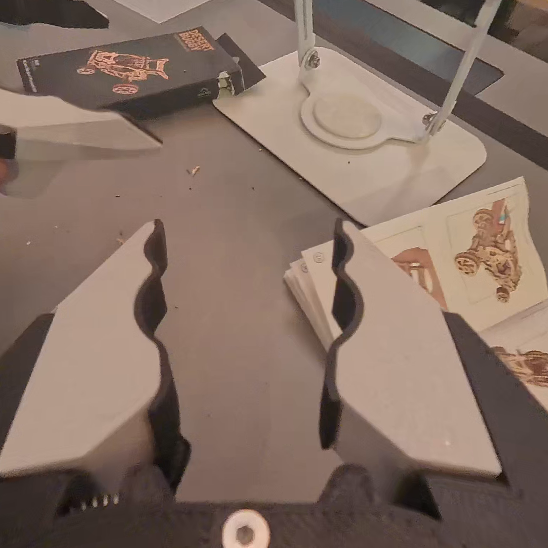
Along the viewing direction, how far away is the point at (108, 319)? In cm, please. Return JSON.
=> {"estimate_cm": 8.6}
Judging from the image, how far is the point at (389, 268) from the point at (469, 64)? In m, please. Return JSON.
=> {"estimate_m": 0.250}
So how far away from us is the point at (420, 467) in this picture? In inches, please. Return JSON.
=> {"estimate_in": 2.5}
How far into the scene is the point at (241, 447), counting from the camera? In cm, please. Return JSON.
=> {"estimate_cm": 21.6}
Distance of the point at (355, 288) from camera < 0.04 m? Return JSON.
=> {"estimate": false}
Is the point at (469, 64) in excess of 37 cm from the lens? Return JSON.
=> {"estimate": false}
